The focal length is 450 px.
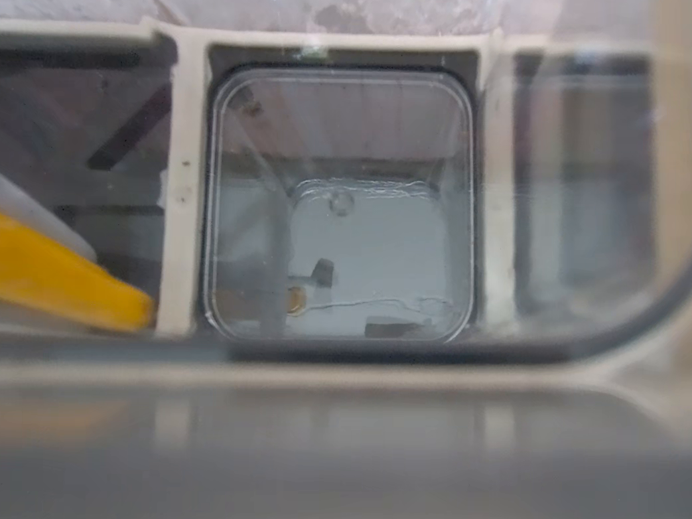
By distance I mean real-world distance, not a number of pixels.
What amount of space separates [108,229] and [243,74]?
4.7 centimetres

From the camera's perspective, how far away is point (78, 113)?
0.391ft

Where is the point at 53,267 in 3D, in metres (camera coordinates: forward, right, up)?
(0.085, -0.049, -0.002)

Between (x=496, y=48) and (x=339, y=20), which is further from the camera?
(x=339, y=20)

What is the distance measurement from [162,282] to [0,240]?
3.6 centimetres

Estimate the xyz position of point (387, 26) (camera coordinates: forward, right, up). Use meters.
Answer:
(0.133, 0.013, 0.061)

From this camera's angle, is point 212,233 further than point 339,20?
No

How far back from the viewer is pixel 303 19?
0.447 feet

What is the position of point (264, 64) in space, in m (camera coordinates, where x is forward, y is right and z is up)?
(0.119, -0.019, 0.044)

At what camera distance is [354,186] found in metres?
0.120

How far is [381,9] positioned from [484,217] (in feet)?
0.220

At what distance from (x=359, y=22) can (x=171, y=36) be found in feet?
0.162

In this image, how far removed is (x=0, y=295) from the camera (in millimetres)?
79

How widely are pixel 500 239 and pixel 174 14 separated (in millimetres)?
109

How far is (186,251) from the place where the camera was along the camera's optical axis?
0.110 m

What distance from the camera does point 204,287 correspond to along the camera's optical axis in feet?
0.361

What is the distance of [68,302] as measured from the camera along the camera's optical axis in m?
0.089

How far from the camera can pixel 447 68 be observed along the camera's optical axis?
0.112 metres

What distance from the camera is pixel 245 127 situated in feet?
0.397
